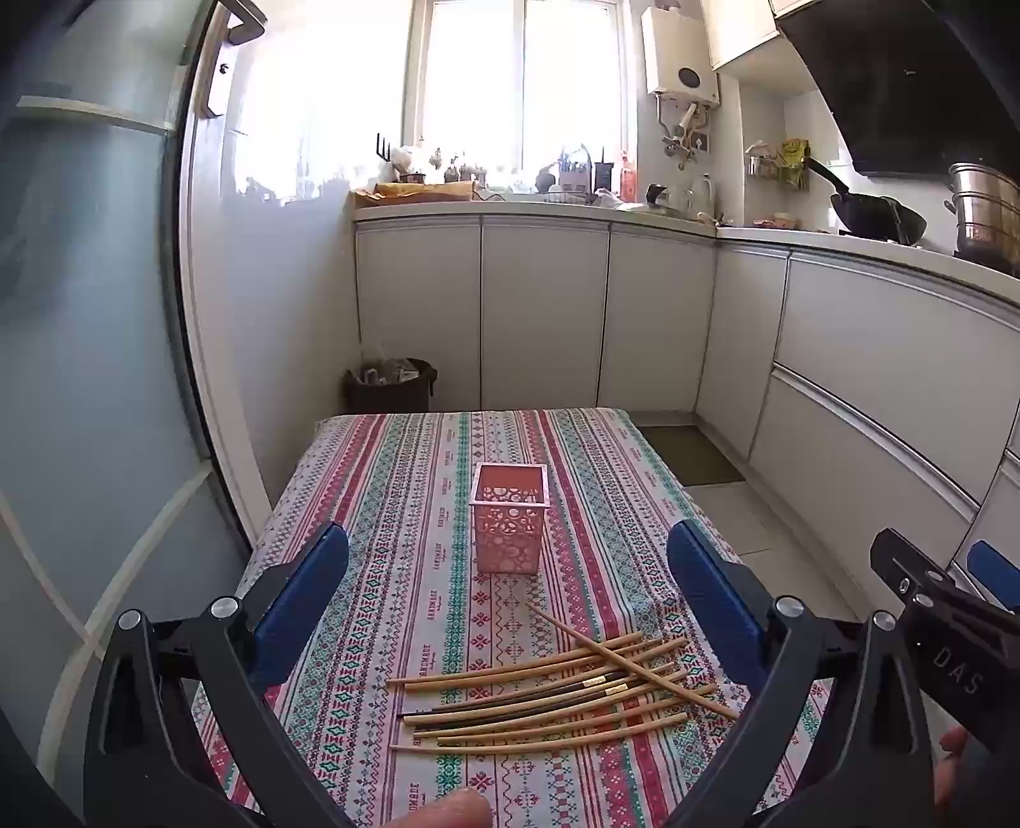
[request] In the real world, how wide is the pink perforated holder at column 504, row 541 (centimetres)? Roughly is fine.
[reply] Approximately 7 cm
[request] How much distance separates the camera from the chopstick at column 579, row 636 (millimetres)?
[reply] Approximately 318 mm
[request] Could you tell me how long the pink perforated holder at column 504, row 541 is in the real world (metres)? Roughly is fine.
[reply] Approximately 0.12 m
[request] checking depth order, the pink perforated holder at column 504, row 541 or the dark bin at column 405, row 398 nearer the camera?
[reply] The pink perforated holder
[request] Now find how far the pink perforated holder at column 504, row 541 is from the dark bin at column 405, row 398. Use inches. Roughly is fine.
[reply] Approximately 28 in
